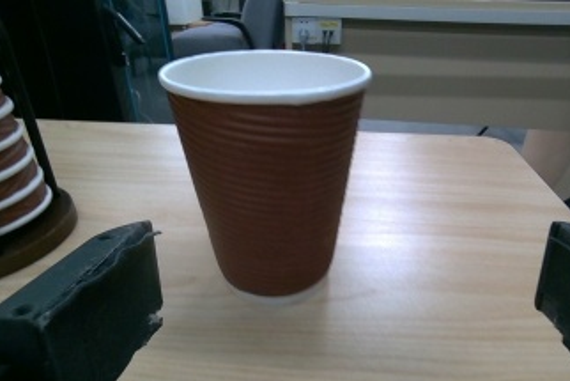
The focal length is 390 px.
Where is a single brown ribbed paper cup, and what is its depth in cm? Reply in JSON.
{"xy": [266, 167], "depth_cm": 14.4}
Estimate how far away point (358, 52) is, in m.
1.36
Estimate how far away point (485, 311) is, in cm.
19.5
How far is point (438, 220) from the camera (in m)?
0.27
